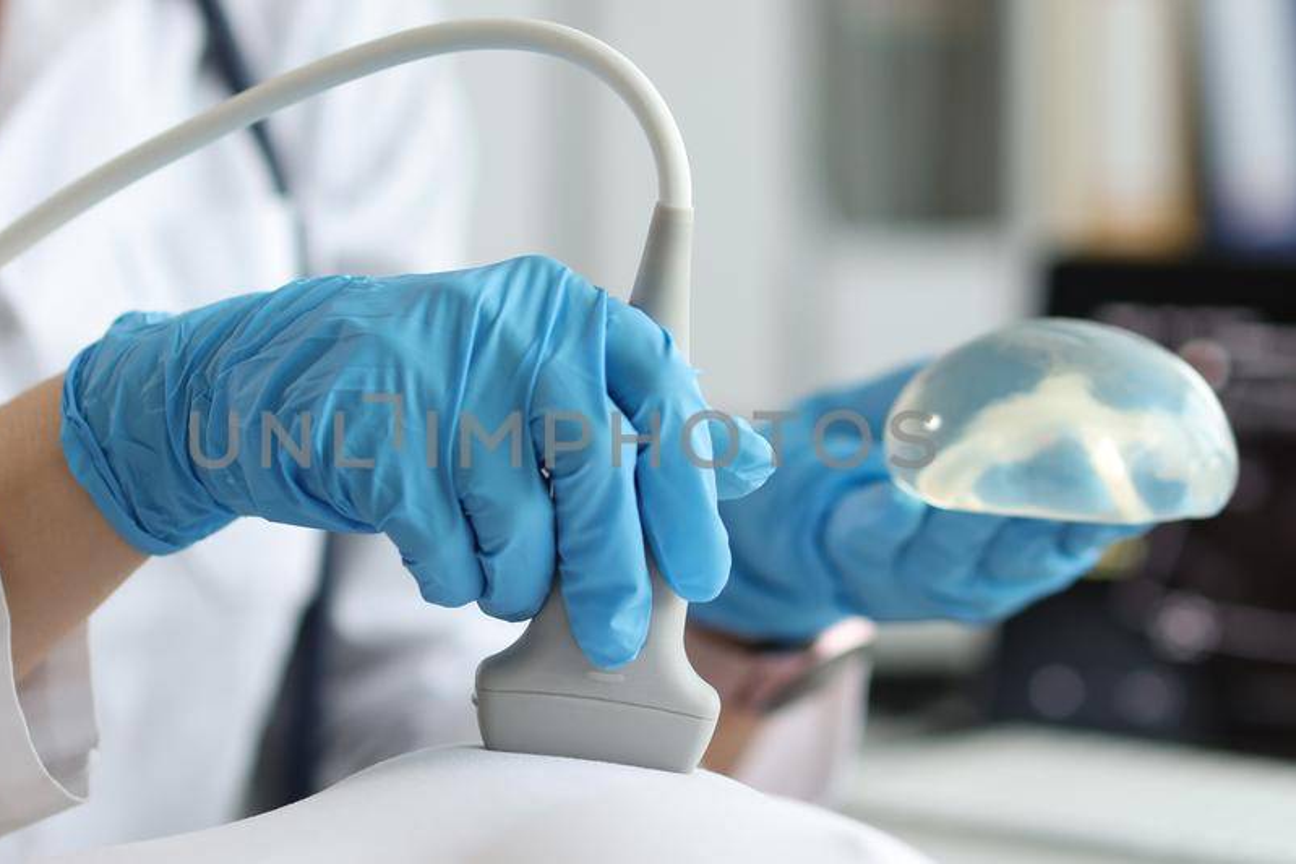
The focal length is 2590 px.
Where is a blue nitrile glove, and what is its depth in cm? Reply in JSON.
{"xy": [425, 435], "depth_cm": 72.4}
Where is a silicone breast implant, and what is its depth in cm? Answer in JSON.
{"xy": [1063, 428], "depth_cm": 77.4}
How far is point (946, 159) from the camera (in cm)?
200.7
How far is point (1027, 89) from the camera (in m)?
1.876
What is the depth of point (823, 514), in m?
0.937
